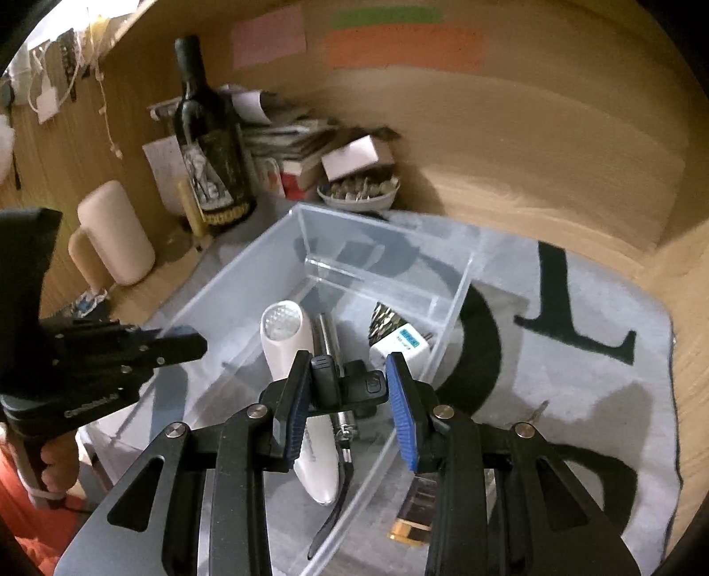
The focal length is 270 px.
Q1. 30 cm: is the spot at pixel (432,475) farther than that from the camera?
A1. no

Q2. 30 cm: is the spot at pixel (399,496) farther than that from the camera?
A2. no

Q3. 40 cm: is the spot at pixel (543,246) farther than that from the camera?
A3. no

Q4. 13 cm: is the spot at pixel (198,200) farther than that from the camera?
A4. yes

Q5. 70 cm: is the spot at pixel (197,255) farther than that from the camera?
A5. no

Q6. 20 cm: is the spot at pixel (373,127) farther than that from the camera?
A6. yes

